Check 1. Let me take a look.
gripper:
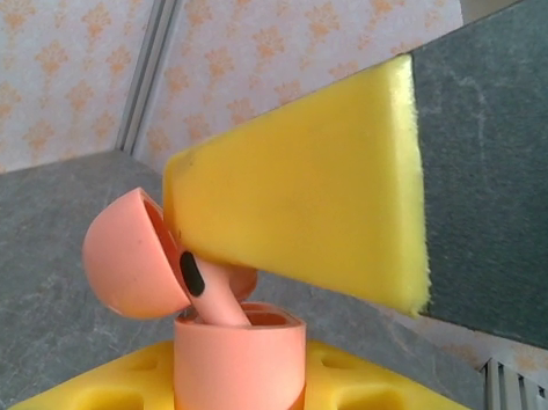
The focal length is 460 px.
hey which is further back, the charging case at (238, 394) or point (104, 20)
Probably point (104, 20).
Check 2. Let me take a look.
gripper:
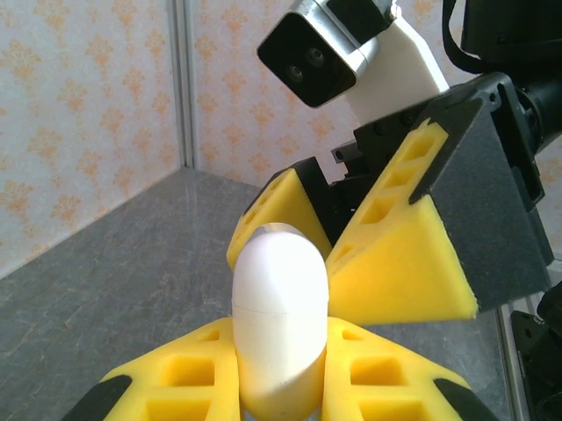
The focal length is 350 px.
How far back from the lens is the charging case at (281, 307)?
That's 6.6 cm.
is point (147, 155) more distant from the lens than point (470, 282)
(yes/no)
yes
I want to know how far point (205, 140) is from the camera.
About 87.7 cm from the camera.
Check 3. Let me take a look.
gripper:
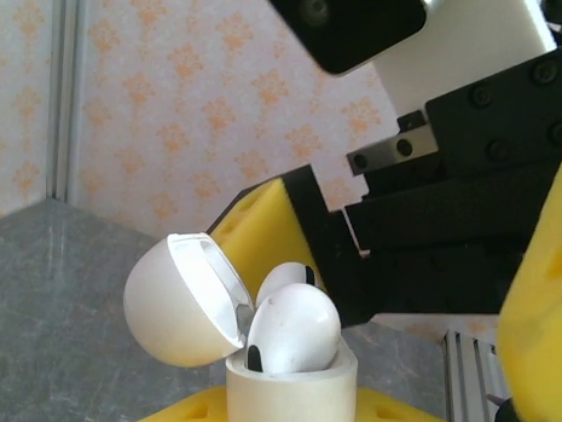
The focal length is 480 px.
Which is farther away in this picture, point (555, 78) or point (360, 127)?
Point (360, 127) is the more distant one.
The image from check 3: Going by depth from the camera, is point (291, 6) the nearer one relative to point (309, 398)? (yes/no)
no
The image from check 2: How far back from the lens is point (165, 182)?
It's about 79.8 cm away.
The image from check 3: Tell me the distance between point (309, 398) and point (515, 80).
Looks like 9.6 cm.
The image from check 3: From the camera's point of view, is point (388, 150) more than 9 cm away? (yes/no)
yes
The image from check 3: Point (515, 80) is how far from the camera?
Point (515, 80) sits about 11.9 cm away.
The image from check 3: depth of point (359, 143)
Point (359, 143) sits about 71.4 cm away.
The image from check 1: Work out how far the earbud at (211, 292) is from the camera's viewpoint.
7.1 cm.
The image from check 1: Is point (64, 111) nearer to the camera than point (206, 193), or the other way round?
Point (206, 193) is closer.
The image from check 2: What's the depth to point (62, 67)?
It's about 54.9 cm away.
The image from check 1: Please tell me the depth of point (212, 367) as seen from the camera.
About 6.2 cm from the camera.
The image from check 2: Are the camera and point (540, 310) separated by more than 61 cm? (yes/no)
no
